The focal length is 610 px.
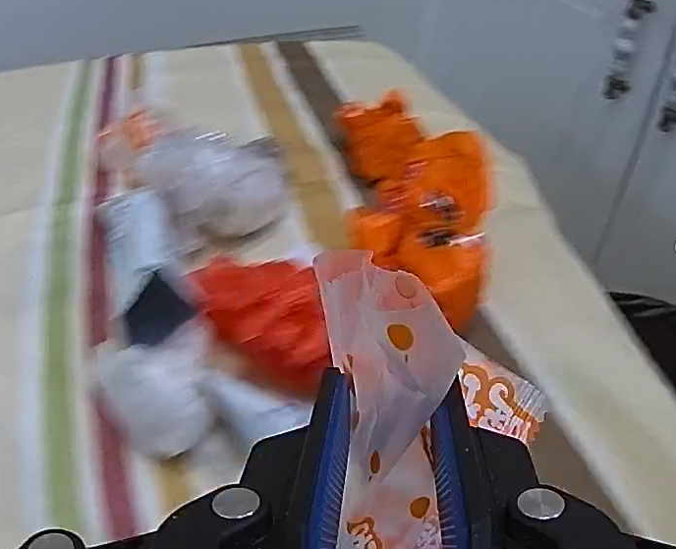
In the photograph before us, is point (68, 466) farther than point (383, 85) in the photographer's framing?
No

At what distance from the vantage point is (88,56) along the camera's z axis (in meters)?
0.66

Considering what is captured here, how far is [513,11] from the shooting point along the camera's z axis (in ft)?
2.27

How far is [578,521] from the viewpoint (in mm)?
70

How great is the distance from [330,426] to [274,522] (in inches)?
0.90

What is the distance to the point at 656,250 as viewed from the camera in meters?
0.60

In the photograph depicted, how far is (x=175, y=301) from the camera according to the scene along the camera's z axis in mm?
196

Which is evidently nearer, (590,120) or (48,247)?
(48,247)

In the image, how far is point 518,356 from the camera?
0.24m

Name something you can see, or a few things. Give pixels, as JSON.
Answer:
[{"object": "white orange-dotted plastic wrapper", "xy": [391, 353]}]

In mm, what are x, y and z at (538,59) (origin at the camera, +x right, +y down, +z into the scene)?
(242, -262, 677)

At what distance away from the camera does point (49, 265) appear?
269 millimetres

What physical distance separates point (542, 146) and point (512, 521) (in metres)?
0.71

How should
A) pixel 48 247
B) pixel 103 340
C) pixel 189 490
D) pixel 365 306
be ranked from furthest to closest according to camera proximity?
pixel 48 247, pixel 103 340, pixel 189 490, pixel 365 306

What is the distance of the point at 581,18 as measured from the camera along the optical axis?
0.59m

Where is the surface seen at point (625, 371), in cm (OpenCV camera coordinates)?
(12.3, 4.3, 23.9)

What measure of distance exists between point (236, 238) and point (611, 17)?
497 millimetres

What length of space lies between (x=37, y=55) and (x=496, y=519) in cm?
73.0
